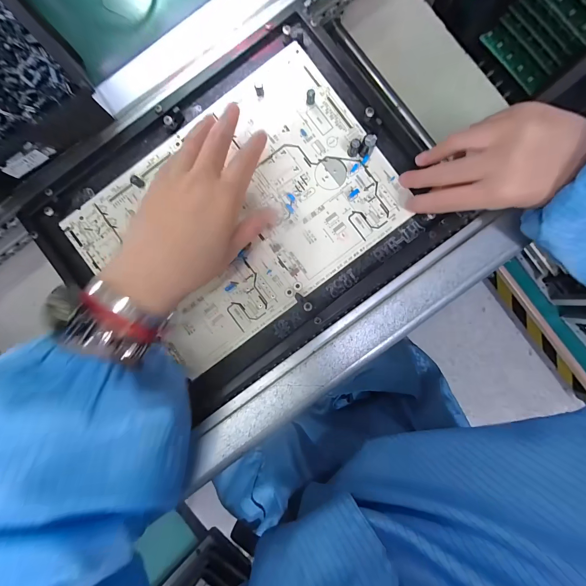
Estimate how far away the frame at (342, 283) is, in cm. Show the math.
Opposite edges: (64, 281), (367, 59)
Physical size ≈ 35.6 cm
Size in the image = sqrt((367 - 64)^2 + (281 - 59)^2) = 376 px
Focal length ≈ 290 px
Depth = focal length * physical size / size in the image = 290 * 35.6 / 376 = 27.5 cm
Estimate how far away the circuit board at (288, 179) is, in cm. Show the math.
Opposite edges: (94, 274), (335, 90)
Physical size ≈ 28.9 cm
Size in the image = sqrt((335 - 94)^2 + (274 - 90)^2) = 303 px
Depth = focal length * physical size / size in the image = 290 * 28.9 / 303 = 27.7 cm
